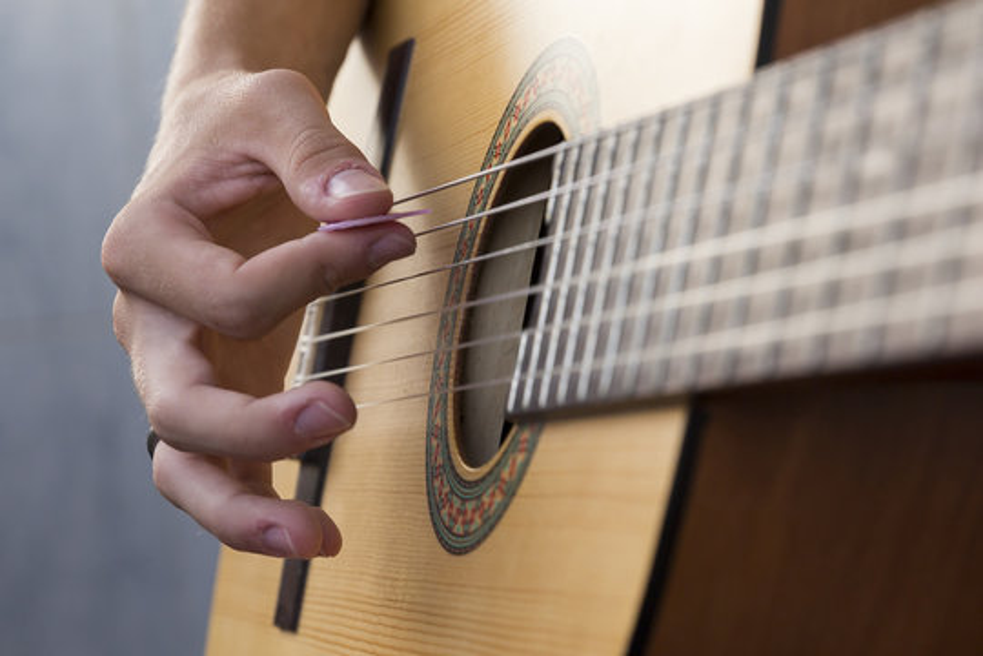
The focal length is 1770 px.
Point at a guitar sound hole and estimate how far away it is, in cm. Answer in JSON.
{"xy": [501, 314], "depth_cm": 43.8}
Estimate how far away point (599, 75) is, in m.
0.40
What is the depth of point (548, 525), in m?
0.37
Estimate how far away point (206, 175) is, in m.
0.46
